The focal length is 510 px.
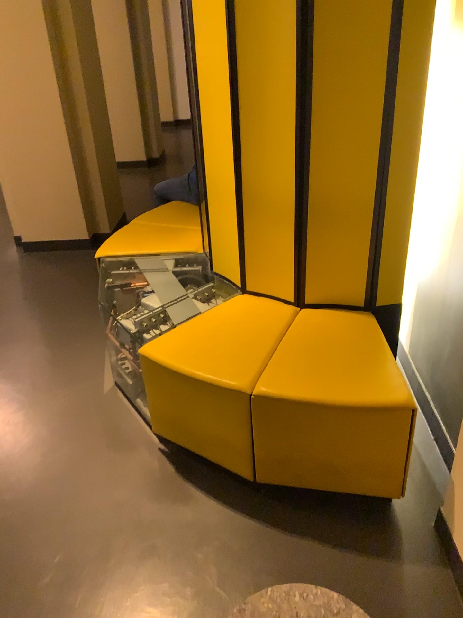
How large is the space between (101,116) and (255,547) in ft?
10.8

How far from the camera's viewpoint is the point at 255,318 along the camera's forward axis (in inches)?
81.0

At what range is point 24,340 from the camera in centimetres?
298

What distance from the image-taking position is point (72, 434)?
2258mm

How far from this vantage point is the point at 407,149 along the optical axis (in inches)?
73.1

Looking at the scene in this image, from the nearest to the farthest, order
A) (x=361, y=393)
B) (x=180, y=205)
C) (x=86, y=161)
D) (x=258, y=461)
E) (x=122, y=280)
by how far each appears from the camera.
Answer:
(x=361, y=393) < (x=258, y=461) < (x=122, y=280) < (x=180, y=205) < (x=86, y=161)

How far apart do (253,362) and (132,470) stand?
71cm

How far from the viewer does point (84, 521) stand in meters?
1.85

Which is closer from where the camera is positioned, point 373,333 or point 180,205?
point 373,333

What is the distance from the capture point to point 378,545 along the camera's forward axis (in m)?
1.71

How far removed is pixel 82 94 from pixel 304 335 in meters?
2.78

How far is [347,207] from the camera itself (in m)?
1.93

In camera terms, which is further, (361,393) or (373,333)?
(373,333)

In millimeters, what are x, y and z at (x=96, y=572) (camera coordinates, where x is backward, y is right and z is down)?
(-1671, -437, 880)

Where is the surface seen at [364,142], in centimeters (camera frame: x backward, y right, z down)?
(-180, 47, -56)

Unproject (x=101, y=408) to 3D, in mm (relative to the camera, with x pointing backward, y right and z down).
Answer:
(-2406, -607, 496)

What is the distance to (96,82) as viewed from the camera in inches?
149

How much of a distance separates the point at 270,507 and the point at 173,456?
46 centimetres

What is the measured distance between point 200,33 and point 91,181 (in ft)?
7.49

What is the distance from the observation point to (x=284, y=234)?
6.77ft

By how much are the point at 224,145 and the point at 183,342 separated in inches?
33.4

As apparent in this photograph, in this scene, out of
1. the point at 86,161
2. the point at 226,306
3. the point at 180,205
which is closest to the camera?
the point at 226,306

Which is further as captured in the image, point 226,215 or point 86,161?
point 86,161
